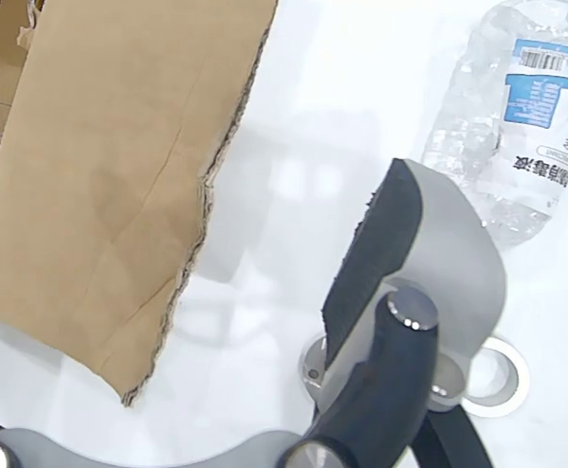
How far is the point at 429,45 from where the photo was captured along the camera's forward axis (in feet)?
1.115

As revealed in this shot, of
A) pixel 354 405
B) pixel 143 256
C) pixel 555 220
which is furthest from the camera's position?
pixel 555 220

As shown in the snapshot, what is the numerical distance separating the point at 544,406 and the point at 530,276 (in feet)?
0.259

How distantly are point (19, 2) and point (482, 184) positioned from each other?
0.408 metres

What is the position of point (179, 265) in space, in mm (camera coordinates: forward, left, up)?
(199, 45, -16)

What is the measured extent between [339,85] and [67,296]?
0.241 metres

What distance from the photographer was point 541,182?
281 millimetres

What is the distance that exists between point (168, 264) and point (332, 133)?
191mm

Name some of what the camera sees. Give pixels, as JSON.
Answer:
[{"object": "ring", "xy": [499, 385]}]

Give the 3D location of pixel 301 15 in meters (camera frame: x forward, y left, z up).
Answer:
(0.346, -0.015, 0.163)

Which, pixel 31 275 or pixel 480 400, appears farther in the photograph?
pixel 480 400

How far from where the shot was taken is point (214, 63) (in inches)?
7.42

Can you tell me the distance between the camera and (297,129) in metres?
0.350

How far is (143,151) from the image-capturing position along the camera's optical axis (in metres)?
0.197

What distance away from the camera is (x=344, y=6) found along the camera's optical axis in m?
0.343

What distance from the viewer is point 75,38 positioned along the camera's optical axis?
0.198 meters

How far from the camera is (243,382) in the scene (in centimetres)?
36.3

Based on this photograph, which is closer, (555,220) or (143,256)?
(143,256)
